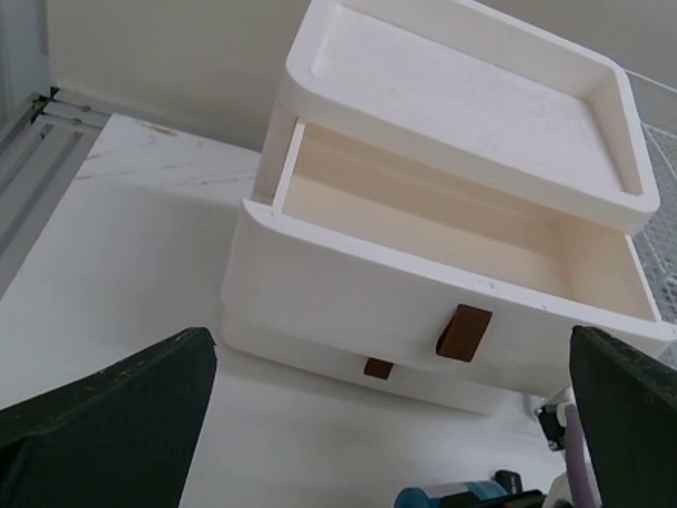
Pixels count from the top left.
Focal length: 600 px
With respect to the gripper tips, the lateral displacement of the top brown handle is 3 cm to the right.
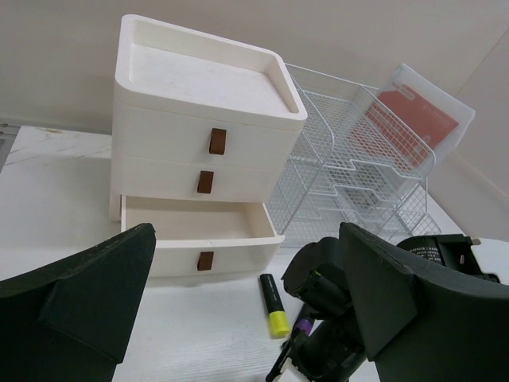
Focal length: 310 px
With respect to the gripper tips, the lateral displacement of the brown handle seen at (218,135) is 5 cm to the left.
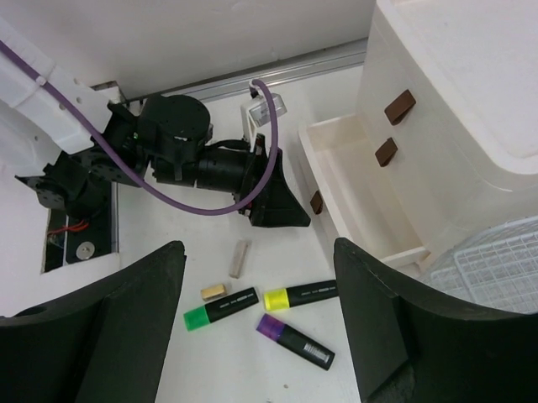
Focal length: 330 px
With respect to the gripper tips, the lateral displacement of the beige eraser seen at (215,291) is 7 cm to the left.
